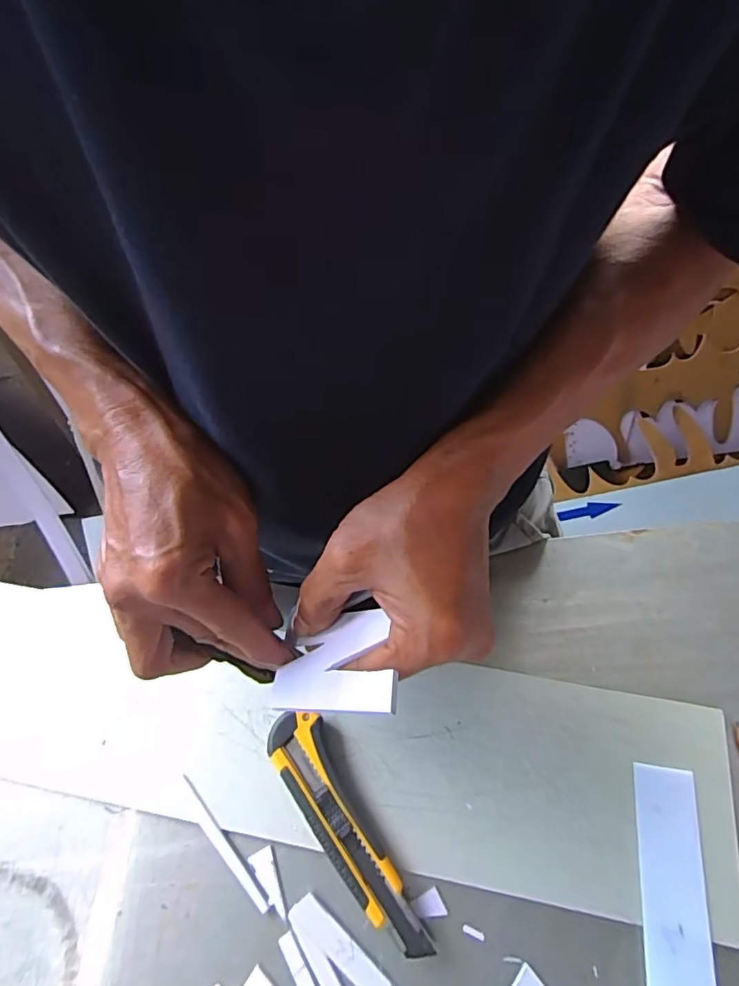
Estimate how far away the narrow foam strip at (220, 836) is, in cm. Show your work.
Edge pixels: (184, 779), (270, 906)
True size parallel to the image plane ≈ 10.6 cm
Size in pixels = √((270 − 184)² + (906 − 779)²) = 153 px
Focal length ≈ 540 px
Distance = focal length × true size / size in pixels = 540 × 10.6 / 153 = 37.4 cm
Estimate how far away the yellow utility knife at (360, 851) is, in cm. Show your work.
Edge pixels: (284, 714), (407, 958)
True size parallel to the image plane ≈ 18.3 cm
Size in pixels = √((407 − 284)² + (958 − 714)²) = 273 px
Distance = focal length × true size / size in pixels = 540 × 18.3 / 273 = 36.2 cm
